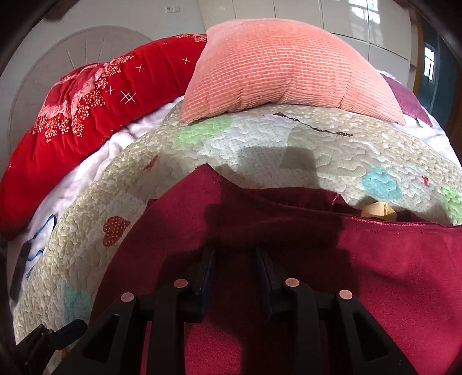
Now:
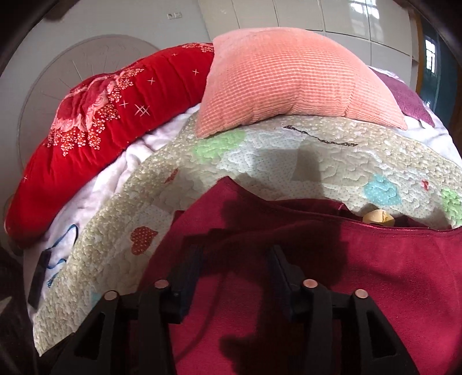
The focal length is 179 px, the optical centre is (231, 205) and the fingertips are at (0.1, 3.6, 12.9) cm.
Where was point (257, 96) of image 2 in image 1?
[246, 80]
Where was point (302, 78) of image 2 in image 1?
[296, 64]
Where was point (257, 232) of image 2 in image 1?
[239, 223]
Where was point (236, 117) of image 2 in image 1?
[223, 102]
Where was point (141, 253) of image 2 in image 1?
[111, 245]
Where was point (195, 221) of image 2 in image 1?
[168, 209]
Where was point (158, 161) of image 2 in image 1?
[139, 148]
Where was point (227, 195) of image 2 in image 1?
[204, 183]
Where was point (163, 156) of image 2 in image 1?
[145, 143]
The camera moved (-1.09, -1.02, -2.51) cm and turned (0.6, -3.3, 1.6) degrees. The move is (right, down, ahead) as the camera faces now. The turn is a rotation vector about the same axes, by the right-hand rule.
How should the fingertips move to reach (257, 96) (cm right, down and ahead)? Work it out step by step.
Same point in image 1: (246, 80)
Lens distortion: too large to triangulate
Estimated depth ≈ 23.4 cm
Right of the camera ≈ 3.8 cm
Down from the camera ≈ -16.6 cm
From the fingertips = (right, down, depth) - fingertips = (3.8, -16.6, 23.4) - (0.1, 3.6, 12.9) = (3.7, -20.2, 10.5) cm
Between the fingers? no
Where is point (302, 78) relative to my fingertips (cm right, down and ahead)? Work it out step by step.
Same point in image 1: (296, 64)
Lens distortion: too large to triangulate
Estimated depth ≈ 20.7 cm
Right of the camera ≈ 10.9 cm
Down from the camera ≈ -19.5 cm
From the fingertips = (right, down, depth) - fingertips = (10.9, -19.5, 20.7) - (0.1, 3.6, 12.9) = (10.8, -23.1, 7.8) cm
Between the fingers? no
